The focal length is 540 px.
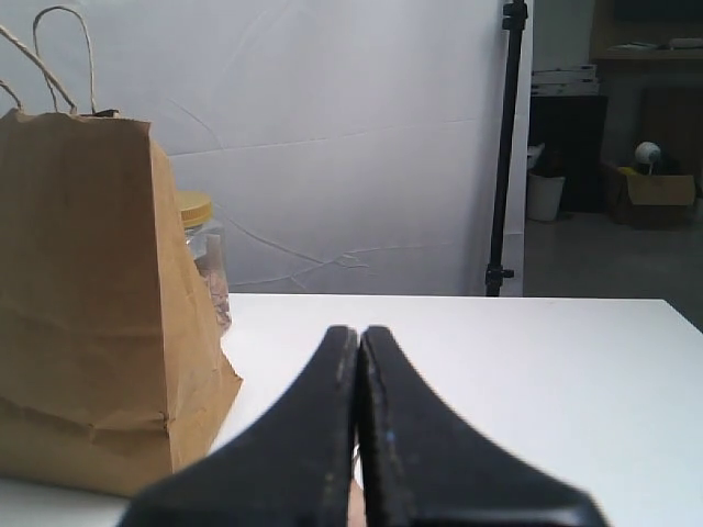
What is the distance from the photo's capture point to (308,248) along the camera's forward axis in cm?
100.0

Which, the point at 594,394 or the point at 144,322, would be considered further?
the point at 594,394

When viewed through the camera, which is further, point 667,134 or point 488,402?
point 667,134

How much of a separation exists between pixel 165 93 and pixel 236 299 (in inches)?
16.66

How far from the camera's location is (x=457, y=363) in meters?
0.553

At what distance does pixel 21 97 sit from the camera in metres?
0.911

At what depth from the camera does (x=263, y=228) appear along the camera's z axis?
0.989 meters

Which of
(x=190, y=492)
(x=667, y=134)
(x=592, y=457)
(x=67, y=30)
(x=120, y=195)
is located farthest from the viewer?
(x=667, y=134)

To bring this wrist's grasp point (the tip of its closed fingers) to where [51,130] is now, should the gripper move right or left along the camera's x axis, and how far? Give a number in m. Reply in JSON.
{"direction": "left", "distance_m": 0.180}

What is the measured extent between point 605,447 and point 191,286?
352 millimetres

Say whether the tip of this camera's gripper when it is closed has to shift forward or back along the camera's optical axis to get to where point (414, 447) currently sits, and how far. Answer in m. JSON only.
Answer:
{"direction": "back", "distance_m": 0.051}

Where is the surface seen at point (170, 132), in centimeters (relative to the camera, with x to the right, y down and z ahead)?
(-30.9, -18.9, 93.9)

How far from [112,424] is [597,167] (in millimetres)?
3240

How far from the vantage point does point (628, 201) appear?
303.9 centimetres

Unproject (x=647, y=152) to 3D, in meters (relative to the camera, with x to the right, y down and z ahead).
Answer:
(1.657, -0.499, 3.045)

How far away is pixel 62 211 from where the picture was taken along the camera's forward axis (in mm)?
341

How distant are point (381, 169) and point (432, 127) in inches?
4.41

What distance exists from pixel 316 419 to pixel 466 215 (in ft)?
3.053

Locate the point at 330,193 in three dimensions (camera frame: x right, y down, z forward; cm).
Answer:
(-3.6, -8.6, 97.1)

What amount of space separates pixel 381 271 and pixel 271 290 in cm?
21.0

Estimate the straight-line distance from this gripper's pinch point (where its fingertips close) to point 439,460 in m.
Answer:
0.056

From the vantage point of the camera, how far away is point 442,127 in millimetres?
930

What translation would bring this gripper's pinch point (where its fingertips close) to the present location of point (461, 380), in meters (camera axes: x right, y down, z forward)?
(0.107, 0.101, 0.405)

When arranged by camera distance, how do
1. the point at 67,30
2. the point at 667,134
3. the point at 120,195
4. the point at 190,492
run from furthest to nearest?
the point at 667,134 → the point at 67,30 → the point at 120,195 → the point at 190,492

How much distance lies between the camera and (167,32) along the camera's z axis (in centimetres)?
88.8

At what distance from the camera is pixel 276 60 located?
35.60 inches

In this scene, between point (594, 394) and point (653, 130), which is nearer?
point (594, 394)
